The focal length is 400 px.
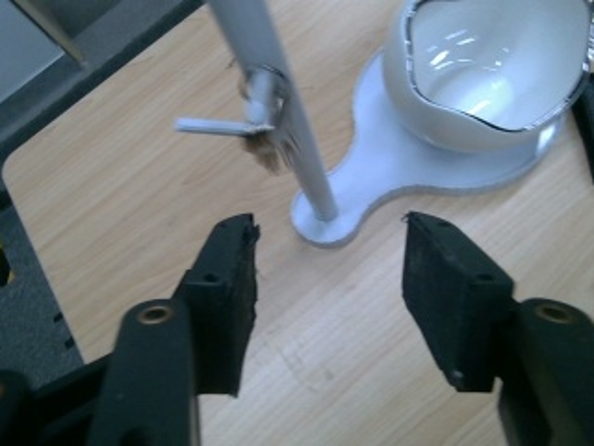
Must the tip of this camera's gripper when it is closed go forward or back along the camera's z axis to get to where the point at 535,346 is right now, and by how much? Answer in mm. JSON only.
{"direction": "back", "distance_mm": 53}

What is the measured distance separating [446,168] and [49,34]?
1.346 m

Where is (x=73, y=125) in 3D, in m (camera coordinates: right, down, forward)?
(-0.249, -0.108, 0.441)

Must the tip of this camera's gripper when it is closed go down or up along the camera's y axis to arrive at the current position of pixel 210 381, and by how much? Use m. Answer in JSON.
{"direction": "down", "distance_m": 0.024}

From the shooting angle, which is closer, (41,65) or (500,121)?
(500,121)

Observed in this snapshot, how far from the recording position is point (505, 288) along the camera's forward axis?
0.072m

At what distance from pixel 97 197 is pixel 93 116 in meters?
0.103

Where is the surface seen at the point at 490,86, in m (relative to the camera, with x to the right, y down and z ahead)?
(0.159, -0.112, 0.330)

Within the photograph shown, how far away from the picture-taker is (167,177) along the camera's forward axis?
0.390m

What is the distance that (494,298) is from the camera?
7.2 cm

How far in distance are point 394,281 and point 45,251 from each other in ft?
1.098

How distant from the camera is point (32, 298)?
1.110m

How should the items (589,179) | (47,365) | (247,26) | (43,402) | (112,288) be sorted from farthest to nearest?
(47,365) → (112,288) → (589,179) → (247,26) → (43,402)

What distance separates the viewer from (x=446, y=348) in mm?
81

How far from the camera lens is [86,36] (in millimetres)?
1386

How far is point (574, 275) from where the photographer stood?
28.7 centimetres

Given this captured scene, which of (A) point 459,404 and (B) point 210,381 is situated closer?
(B) point 210,381

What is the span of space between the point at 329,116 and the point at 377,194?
97mm

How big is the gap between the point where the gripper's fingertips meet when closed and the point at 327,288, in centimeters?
21.3

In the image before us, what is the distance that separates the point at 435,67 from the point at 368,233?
0.491ft

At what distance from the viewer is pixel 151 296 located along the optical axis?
1.154ft

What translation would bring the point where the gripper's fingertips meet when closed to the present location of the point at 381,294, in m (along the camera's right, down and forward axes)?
(0.057, 0.047, 0.198)

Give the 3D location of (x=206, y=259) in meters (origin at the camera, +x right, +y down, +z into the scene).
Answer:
(-0.019, 0.008, 0.083)

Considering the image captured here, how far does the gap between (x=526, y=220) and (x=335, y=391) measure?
0.633 ft

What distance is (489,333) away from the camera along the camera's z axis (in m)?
0.075

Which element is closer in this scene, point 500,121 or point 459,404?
point 459,404

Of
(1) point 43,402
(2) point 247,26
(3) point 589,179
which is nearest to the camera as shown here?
(1) point 43,402
